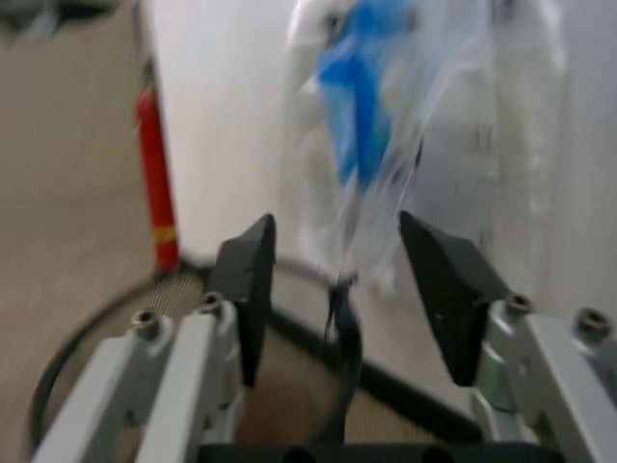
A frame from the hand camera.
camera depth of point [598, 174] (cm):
31.3
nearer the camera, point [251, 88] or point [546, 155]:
point [546, 155]
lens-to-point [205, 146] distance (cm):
87.5
